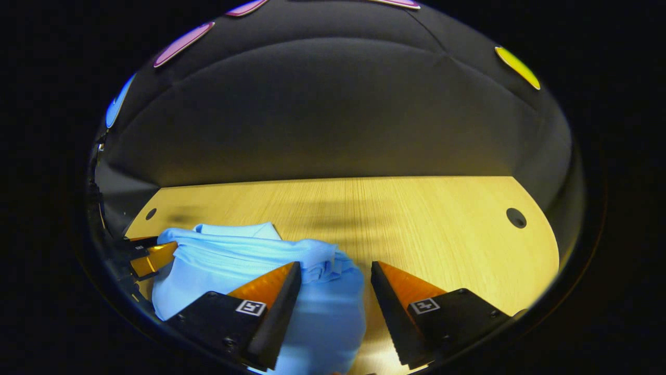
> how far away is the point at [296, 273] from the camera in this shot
129 mm
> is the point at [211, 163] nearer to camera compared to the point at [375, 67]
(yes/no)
no
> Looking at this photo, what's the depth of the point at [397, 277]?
110 mm
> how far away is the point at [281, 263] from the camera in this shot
157 mm
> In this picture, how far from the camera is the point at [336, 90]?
152 mm
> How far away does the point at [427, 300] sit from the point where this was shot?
65 mm
